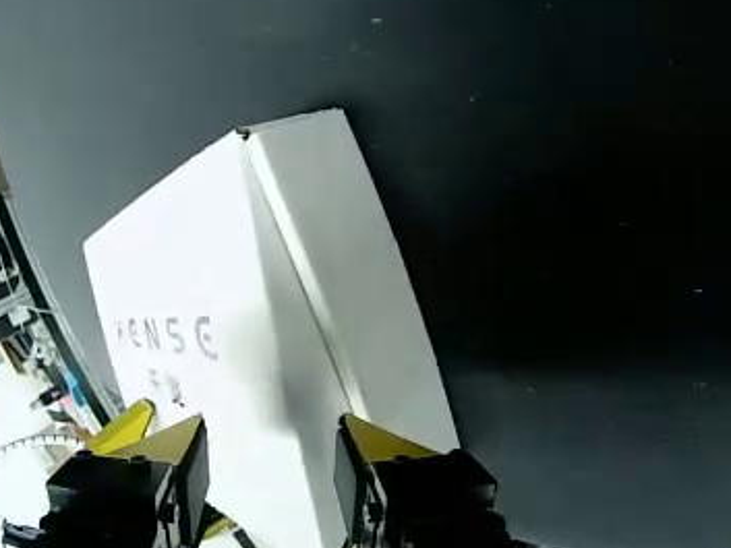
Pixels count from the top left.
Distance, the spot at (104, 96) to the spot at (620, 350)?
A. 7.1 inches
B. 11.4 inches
B
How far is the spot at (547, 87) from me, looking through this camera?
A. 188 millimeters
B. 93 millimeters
B
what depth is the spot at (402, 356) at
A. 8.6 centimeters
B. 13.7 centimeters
B
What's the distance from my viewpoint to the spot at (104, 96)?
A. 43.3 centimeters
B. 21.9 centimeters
B
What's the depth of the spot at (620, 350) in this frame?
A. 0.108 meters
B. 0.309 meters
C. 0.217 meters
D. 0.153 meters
A
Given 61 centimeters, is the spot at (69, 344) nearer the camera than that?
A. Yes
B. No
B
